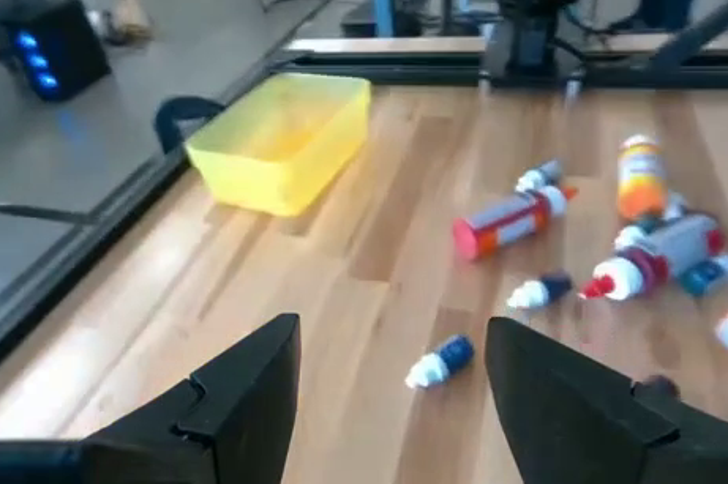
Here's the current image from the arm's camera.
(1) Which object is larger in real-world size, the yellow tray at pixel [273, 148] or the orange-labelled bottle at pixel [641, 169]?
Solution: The yellow tray.
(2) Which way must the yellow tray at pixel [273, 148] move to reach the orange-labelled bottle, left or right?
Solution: Right.
